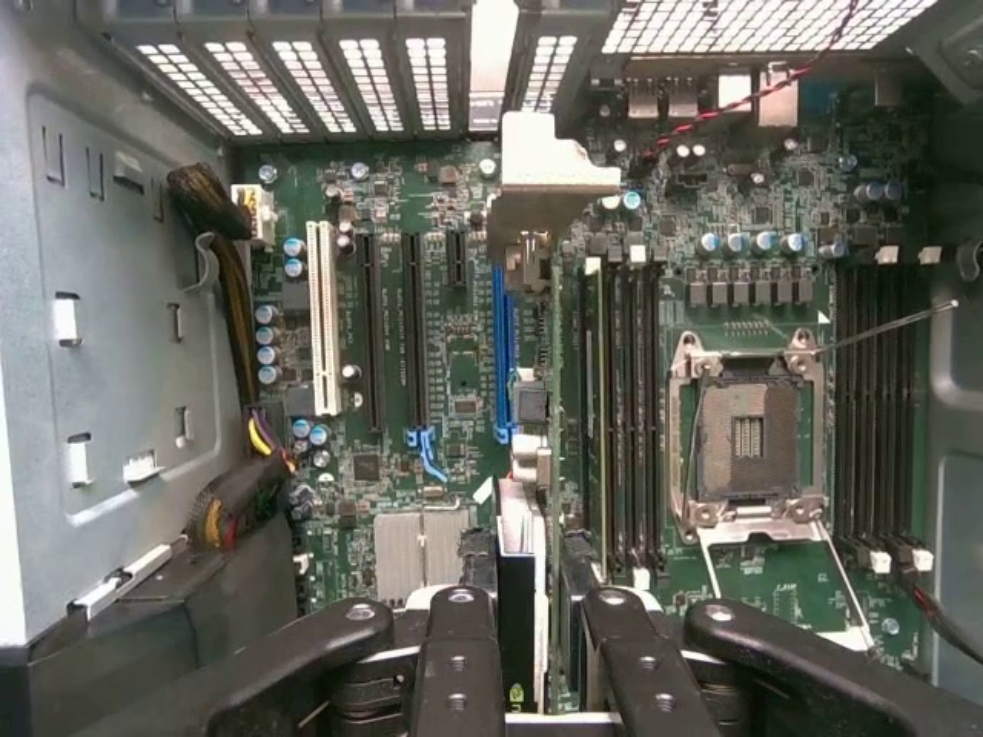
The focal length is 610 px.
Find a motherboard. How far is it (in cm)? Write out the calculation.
Location: (681, 380)
Edges: (259, 360), (926, 377)
Span in the image = sqrt((926 - 259)^2 + (377 - 360)^2) = 667 px
Real span ≈ 31.8 cm
Depth = focal length * real span / span in the image = 610 * 31.8 / 667 = 29.1 cm
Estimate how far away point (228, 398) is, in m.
0.26
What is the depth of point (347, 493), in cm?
28.5
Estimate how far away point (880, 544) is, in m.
0.28
